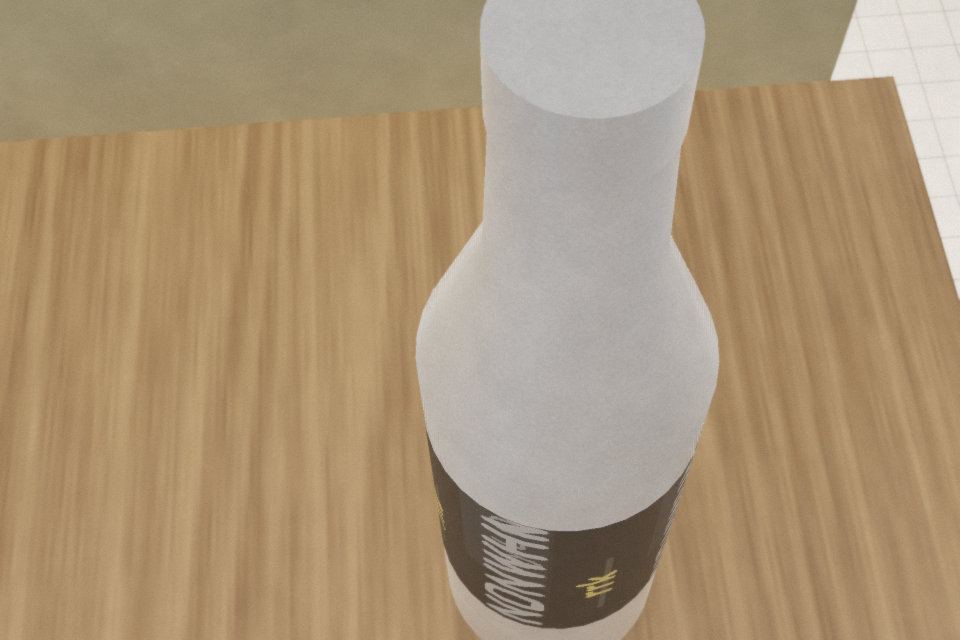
- range to the bottle located at <569, 323>: 20.8 centimetres.
- depth at the spot at pixel <491, 277>: 21.2 centimetres.
- further back: the spot at pixel <535, 464> or the spot at pixel <879, 253>: The spot at pixel <879, 253>.
- the spot at pixel <500, 93> distance from lens: 16.7 centimetres.
- range the spot at pixel <491, 277> to the bottle located at <569, 323>: 1.6 centimetres.
